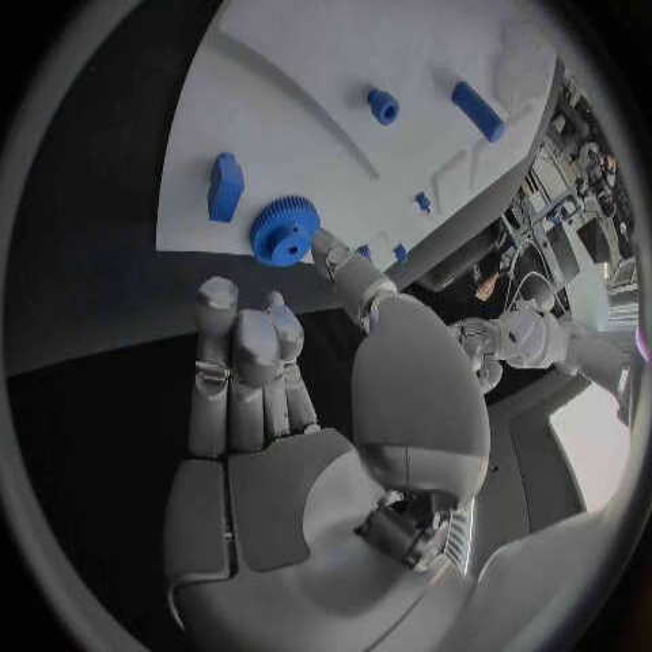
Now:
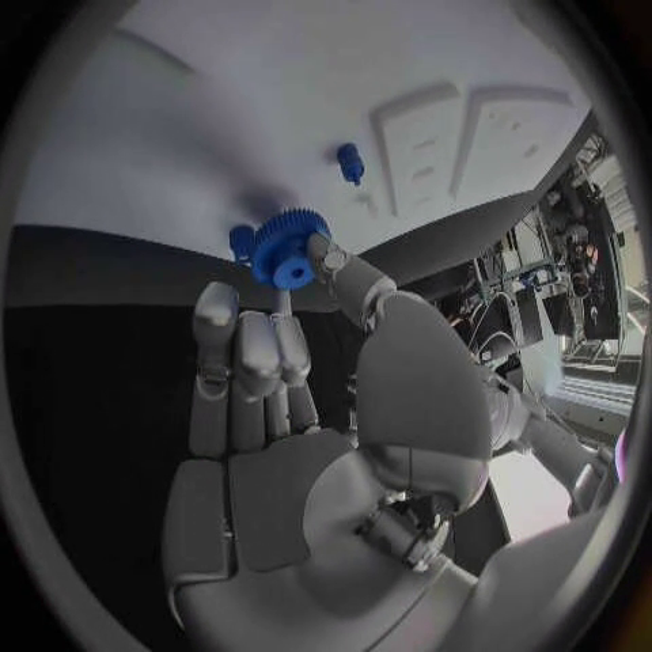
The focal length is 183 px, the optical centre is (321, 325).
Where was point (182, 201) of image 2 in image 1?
[339, 236]
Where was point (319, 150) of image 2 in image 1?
[407, 199]
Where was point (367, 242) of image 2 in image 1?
[421, 235]
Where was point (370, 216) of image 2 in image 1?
[424, 220]
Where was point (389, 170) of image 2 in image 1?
[436, 197]
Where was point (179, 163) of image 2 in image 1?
[348, 217]
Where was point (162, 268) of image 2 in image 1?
[299, 284]
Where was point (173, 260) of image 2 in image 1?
[310, 276]
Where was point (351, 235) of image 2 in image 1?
[413, 234]
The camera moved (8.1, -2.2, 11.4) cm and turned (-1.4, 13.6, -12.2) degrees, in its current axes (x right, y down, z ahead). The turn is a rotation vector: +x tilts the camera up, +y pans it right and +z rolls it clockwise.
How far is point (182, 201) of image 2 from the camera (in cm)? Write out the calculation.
In image 1: (339, 236)
Lens distortion: too large to triangulate
Depth by eye ≈ 8.9 cm
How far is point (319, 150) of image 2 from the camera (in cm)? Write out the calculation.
In image 1: (407, 199)
Lens distortion: too large to triangulate
Depth by eye ≈ 9.1 cm
